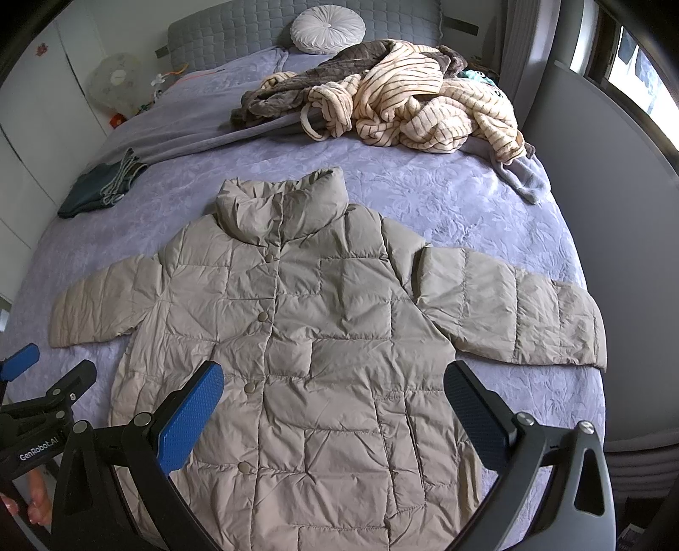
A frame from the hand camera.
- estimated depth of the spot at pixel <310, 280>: 36.0cm
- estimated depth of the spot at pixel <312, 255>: 37.7cm
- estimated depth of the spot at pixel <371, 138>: 51.9cm
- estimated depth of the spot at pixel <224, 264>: 37.8cm
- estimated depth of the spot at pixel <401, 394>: 27.0cm
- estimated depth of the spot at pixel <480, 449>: 7.1cm
